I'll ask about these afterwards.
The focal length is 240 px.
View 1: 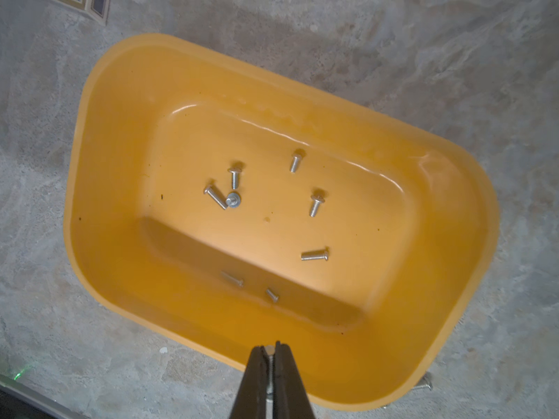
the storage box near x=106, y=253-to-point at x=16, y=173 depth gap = 0.044 meters
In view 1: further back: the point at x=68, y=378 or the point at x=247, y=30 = The point at x=68, y=378
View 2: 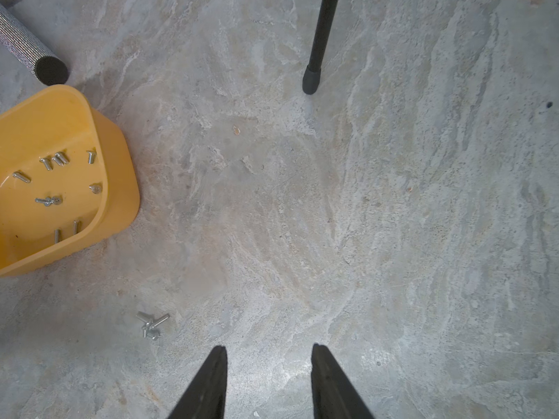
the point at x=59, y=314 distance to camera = 0.304 meters
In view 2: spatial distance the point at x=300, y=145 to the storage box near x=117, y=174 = 0.207 meters
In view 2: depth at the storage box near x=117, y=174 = 0.257 meters
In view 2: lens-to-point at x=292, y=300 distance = 0.260 meters
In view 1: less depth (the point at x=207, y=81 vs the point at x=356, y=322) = The point at x=207, y=81
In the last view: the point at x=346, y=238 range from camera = 0.259 meters
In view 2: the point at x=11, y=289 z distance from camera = 0.320 meters
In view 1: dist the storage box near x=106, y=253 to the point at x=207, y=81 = 0.146 meters
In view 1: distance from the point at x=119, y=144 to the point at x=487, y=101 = 0.270 meters
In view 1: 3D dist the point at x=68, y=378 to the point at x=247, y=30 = 0.390 meters
